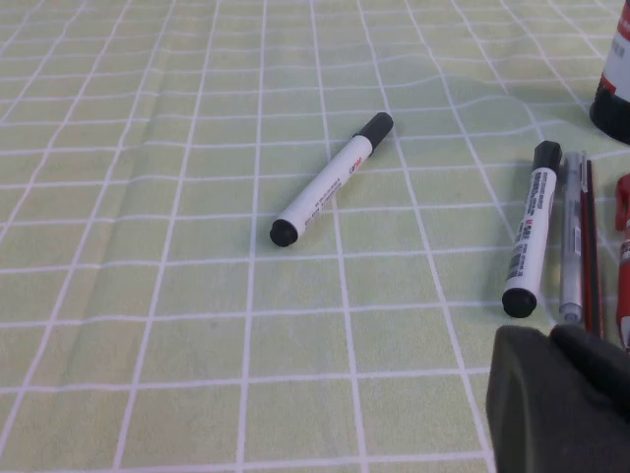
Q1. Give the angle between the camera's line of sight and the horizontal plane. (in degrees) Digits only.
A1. 40

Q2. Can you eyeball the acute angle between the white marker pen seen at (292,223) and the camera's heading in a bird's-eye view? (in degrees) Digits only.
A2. 30

